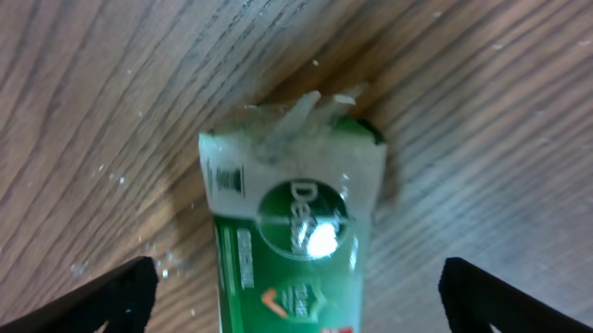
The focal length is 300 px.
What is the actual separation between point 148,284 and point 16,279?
0.105 metres

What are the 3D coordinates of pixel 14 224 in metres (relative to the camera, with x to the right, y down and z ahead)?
(-0.125, 0.026, 0.133)

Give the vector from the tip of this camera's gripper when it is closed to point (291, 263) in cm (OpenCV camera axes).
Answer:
(-0.1, -0.3, 0.2)

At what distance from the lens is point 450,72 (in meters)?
0.100

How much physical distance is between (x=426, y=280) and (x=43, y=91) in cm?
17.2

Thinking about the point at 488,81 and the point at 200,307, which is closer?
the point at 488,81

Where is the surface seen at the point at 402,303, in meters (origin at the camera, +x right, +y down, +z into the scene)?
(0.050, 0.064, 0.138)

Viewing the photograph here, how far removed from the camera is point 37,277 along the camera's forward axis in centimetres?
14.4

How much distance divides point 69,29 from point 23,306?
0.468ft

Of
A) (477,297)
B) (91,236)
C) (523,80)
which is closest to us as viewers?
(477,297)

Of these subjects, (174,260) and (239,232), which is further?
(174,260)

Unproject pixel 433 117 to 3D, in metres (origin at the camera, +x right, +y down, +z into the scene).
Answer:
(0.049, -0.017, 0.106)

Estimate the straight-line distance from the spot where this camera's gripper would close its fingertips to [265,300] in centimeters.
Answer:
1.8

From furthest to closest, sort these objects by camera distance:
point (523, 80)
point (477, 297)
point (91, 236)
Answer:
point (91, 236)
point (523, 80)
point (477, 297)

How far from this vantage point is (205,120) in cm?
11.1

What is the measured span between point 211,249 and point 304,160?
0.072m

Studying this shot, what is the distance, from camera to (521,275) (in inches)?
5.08

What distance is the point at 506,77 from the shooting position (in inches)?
3.93

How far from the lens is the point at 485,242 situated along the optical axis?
0.124 m

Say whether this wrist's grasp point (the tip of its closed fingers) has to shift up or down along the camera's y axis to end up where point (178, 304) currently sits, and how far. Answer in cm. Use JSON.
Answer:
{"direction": "down", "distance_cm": 3.3}

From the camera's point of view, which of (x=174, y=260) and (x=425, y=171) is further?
(x=174, y=260)

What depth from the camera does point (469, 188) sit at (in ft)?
0.378

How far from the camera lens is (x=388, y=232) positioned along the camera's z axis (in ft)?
0.409

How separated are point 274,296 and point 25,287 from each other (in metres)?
0.134

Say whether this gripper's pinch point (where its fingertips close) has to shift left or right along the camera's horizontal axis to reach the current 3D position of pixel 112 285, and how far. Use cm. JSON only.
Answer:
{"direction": "left", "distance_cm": 4.6}

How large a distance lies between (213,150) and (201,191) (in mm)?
40

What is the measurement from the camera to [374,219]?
123mm
